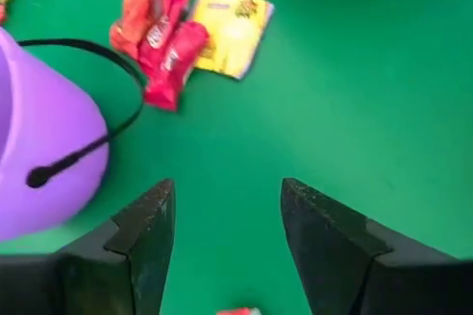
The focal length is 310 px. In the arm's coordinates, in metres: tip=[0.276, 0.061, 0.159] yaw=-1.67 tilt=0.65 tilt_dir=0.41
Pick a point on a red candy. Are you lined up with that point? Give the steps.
Red candy: at (188, 41)
Spot straight below the gripper: (281, 198)
Error right in the picture ≈ -0.072 m
Error up in the picture ≈ 0.141 m
Picture right, in the arm's axes = (cos(yaw), sin(yaw)) = (cos(-1.67), sin(-1.67)) = (-0.099, -0.995)
Picture up, in the arm's axes = (-sin(yaw), cos(yaw)) = (0.995, -0.099)
Move = error right × picture right + error up × picture up = -0.072 × (-0.099, -0.995) + 0.141 × (0.995, -0.099) = (0.147, 0.058) m
Goal = tip + move = (0.276, 0.061) + (0.147, 0.058) = (0.423, 0.119) m
Length of the move = √(0.147² + 0.058²) = 0.158 m
Lined up (within 0.02 m)? 0.158 ≥ 0.02, so no
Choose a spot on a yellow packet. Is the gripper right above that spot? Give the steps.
Yellow packet: at (234, 15)
Spot straight below the gripper: (281, 198)
Error right in the picture ≈ -0.034 m
Error up in the picture ≈ 0.169 m
Picture right, in the arm's axes = (cos(yaw), sin(yaw)) = (cos(-1.67), sin(-1.67)) = (-0.099, -0.995)
Picture up, in the arm's axes = (-sin(yaw), cos(yaw)) = (0.995, -0.099)
Move = error right × picture right + error up × picture up = -0.034 × (-0.099, -0.995) + 0.169 × (0.995, -0.099) = (0.172, 0.017) m
Goal = tip + move = (0.276, 0.061) + (0.172, 0.017) = (0.448, 0.078) m
Length of the move = √(0.172² + 0.017²) = 0.173 m
Lined up (within 0.02 m)? 0.173 ≥ 0.02, so no
